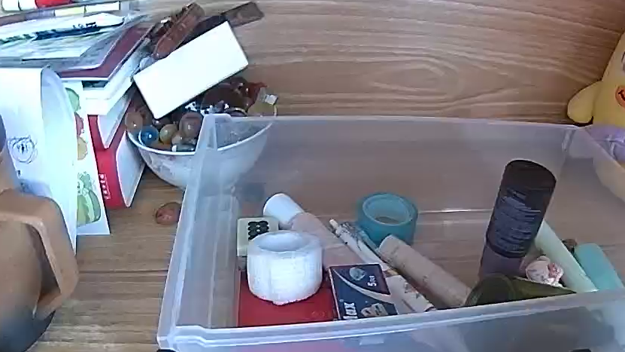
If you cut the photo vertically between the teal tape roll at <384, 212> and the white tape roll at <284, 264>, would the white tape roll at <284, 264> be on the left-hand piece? yes
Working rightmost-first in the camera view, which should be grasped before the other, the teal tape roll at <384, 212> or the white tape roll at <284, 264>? the teal tape roll
